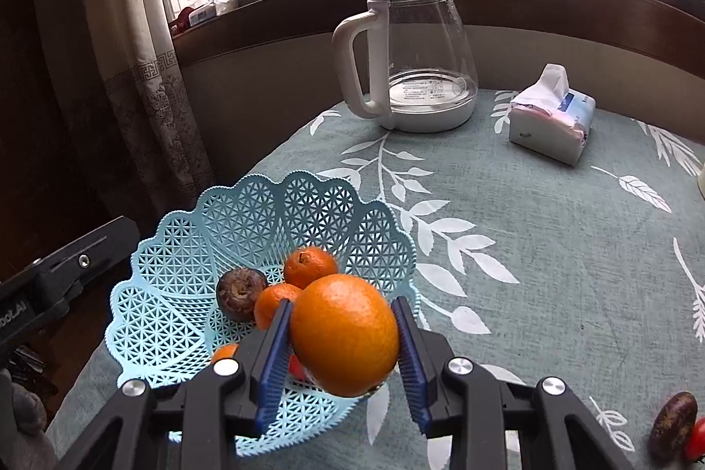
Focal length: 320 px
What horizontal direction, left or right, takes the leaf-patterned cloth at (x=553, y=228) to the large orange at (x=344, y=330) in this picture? left
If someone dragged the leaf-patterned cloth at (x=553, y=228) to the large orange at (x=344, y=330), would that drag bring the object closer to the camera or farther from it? closer
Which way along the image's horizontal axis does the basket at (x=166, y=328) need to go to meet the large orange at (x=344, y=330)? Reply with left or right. right
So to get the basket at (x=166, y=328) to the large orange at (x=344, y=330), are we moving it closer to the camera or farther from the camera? closer
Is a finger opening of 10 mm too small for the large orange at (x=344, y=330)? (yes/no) yes
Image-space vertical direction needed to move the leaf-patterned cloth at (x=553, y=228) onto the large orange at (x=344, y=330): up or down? down
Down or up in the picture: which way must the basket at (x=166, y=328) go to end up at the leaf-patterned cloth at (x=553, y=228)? up
